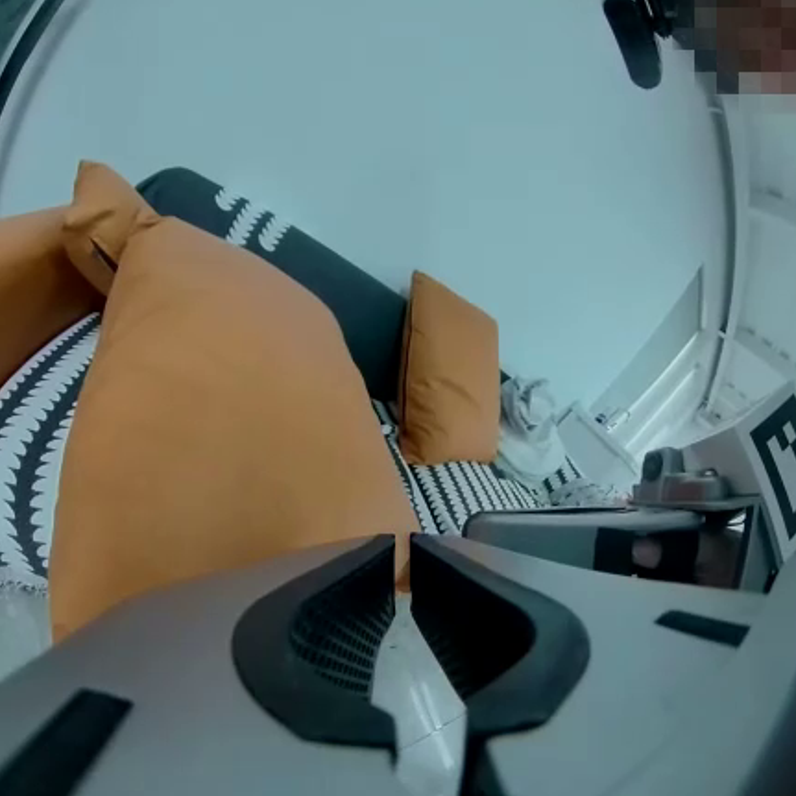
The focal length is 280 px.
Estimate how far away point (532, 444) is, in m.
0.985
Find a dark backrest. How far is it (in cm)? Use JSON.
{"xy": [370, 314], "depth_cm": 76.7}
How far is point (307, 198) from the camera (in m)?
0.593
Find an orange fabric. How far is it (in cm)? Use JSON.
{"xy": [449, 403], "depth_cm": 72.2}
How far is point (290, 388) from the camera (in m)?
0.249
